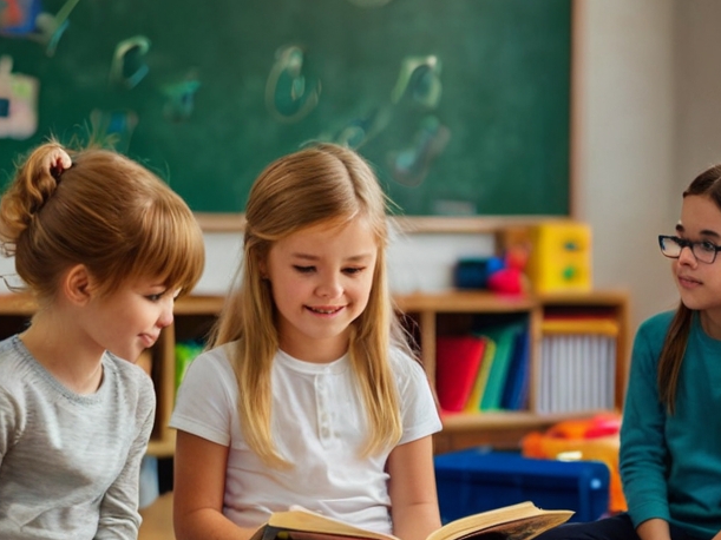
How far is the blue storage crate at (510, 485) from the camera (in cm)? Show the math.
Edges: (436, 482), (609, 482)
True size ≈ 31.1 cm
Apparent size = 609 − 436 = 173 px
Focal length ≈ 1370 px
Distance = focal length × true size / apparent size = 1370 × 31.1 / 173 = 246.3 cm
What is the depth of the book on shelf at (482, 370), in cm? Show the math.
Edges: (490, 338), (472, 412)
True size ≈ 19.9 cm
Apparent size = √((490 − 472)² + (412 − 338)²) = 76 px
Distance = focal length × true size / apparent size = 1370 × 19.9 / 76 = 358.7 cm
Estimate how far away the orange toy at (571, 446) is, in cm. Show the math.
Edges: (522, 452), (619, 452)
True size ≈ 20.8 cm
Apparent size = 619 − 522 = 97 px
Distance = focal length × true size / apparent size = 1370 × 20.8 / 97 = 293.8 cm
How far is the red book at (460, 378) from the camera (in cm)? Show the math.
Edges: (460, 335), (458, 412)
True size ≈ 19.9 cm
Apparent size = √((460 − 458)² + (412 − 335)²) = 77 px
Distance = focal length × true size / apparent size = 1370 × 19.9 / 77 = 354.1 cm
